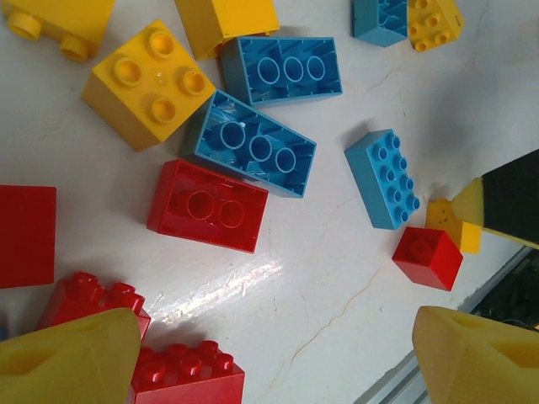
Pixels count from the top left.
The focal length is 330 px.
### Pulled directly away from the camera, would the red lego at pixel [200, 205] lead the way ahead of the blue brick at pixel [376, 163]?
no

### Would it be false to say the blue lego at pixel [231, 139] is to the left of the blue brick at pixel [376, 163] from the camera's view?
no

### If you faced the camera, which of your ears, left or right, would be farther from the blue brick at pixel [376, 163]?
right

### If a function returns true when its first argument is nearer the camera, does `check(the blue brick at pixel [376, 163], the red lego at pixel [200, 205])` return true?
no

